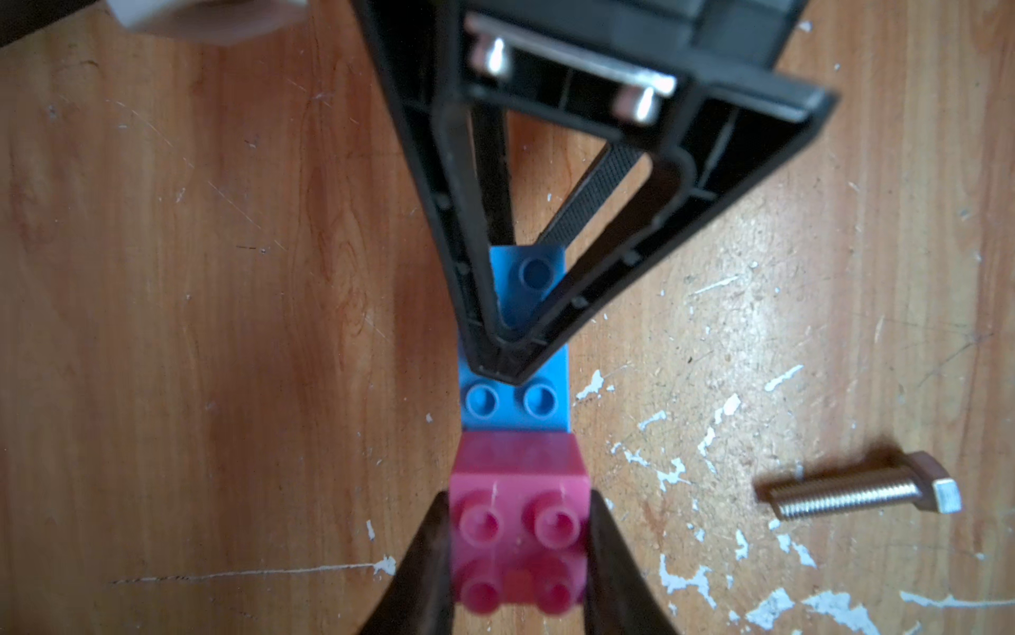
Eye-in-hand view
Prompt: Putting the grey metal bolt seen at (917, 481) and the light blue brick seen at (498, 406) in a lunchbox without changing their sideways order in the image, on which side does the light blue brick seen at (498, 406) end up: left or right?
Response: left

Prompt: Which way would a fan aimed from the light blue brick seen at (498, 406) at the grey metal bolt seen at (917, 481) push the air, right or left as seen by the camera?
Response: right

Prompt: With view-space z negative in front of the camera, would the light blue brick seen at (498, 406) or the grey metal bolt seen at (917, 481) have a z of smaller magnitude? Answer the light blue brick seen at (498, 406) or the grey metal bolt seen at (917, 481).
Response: the light blue brick

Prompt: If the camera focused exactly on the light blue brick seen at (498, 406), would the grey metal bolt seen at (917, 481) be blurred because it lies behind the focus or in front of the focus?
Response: behind the focus

